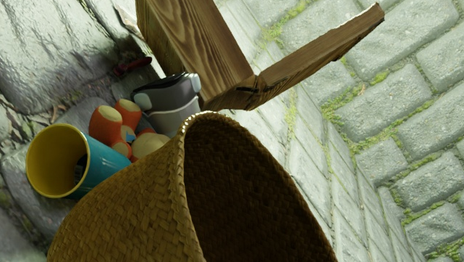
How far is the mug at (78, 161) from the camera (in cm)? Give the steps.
Opposite edges: (25, 161), (130, 161)
True size parallel to the image plane: about 11.7 cm
Size in pixels = 130 - 25 = 105 px
Focal length: about 660 px
Depth = focal length * true size / size in pixels = 660 * 11.7 / 105 = 73.5 cm
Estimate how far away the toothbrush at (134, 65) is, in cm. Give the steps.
Opposite edges: (113, 73), (151, 57)
True size parallel to the image plane: about 7.1 cm
Size in pixels = sqrt((151 - 113)^2 + (73 - 57)^2) = 41 px
Depth = focal length * true size / size in pixels = 660 * 7.1 / 41 = 114.3 cm
